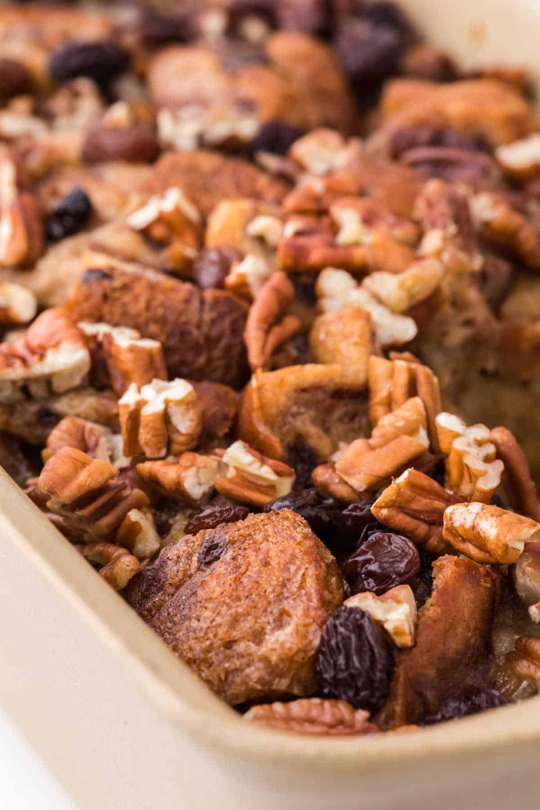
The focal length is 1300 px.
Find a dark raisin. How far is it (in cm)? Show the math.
Position in the image: (354, 660)
Opposite edges: (342, 607), (367, 710)
Size in the image = sqrt((367 - 342)**2 + (710 - 607)**2) = 106 px
True size ~ 1.5 cm
Distance from the camera = focal length * true size / size in the image = 1300 * 1.5 / 106 = 18.4 cm
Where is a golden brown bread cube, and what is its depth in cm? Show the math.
Position in the image: (245, 603)
Opposite edges: (126, 591), (332, 611)
Size in the image = sqrt((332 - 126)**2 + (611 - 591)**2) = 207 px
True size ~ 3.1 cm
Distance from the camera = focal length * true size / size in the image = 1300 * 3.1 / 207 = 19.5 cm
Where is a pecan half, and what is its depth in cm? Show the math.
Position in the image: (312, 717)
Opposite edges: (245, 713), (375, 725)
Size in the image = sqrt((375 - 245)**2 + (725 - 713)**2) = 131 px
True size ~ 1.8 cm
Distance from the camera = focal length * true size / size in the image = 1300 * 1.8 / 131 = 17.9 cm
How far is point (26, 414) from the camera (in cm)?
23.5
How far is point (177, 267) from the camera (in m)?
0.26
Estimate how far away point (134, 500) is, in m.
0.22
